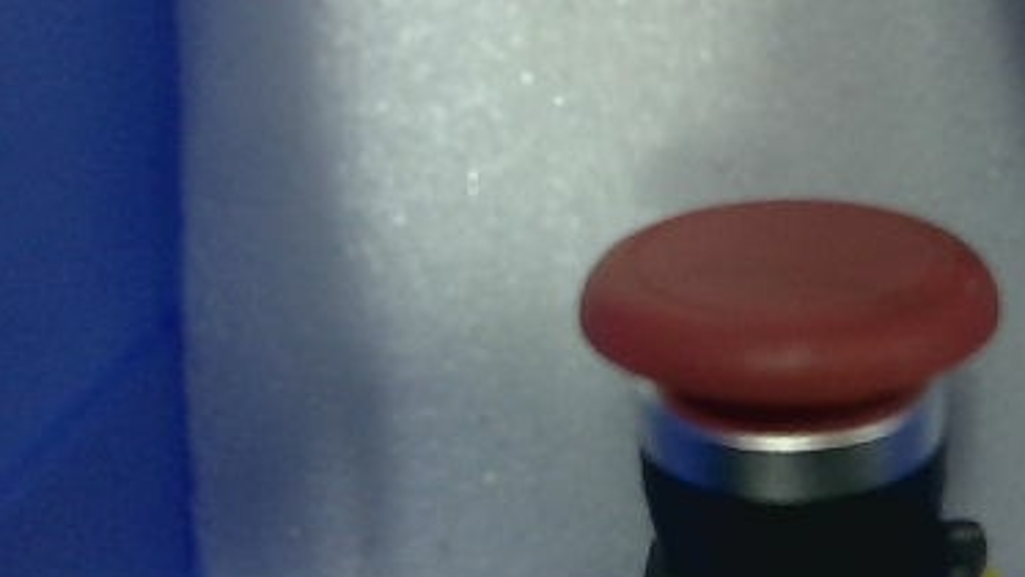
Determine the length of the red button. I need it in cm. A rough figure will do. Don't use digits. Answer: four centimetres
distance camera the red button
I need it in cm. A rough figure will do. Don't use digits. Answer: twelve centimetres
